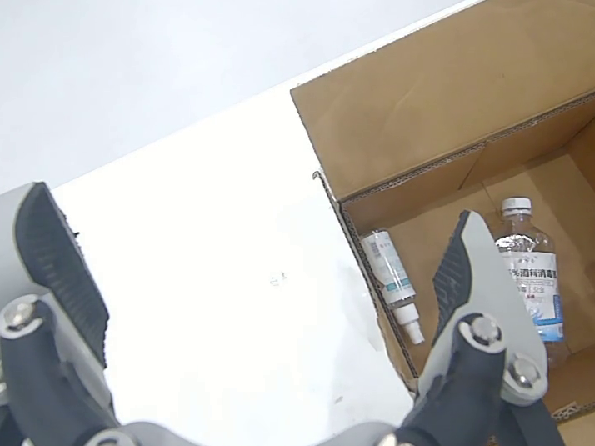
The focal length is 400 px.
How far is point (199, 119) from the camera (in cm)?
137.6
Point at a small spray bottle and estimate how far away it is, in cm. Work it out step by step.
Location: (382, 257)
Endpoints: (371, 233), (421, 343)
Size in pixels = √((421 - 371)² + (343 - 233)²) = 121 px
Physical size ≈ 13.9 cm
Depth = focal length · physical size / size in pixels = 400 · 13.9 / 121 = 46.0 cm
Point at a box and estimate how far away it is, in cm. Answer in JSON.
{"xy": [522, 92], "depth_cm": 34.9}
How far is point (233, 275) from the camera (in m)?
0.560
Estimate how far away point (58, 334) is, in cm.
8.2
